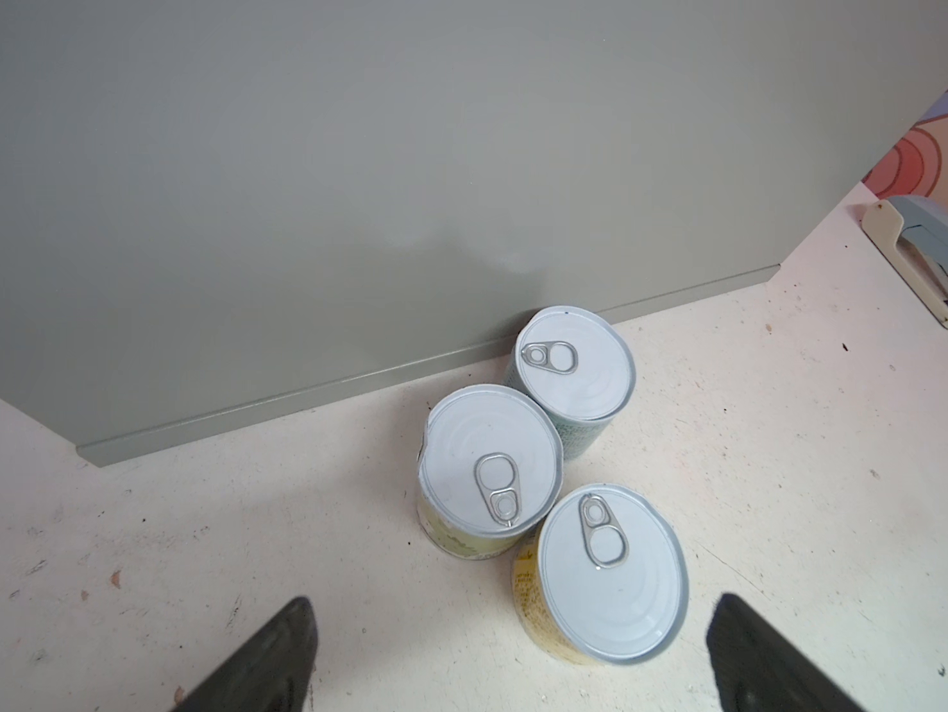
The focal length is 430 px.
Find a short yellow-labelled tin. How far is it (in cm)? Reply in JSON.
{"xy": [612, 574], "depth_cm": 20.2}
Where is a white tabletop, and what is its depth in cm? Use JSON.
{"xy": [825, 533], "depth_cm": 30.5}
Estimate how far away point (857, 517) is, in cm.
31.7
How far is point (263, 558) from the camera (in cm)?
22.7
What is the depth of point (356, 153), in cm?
15.4
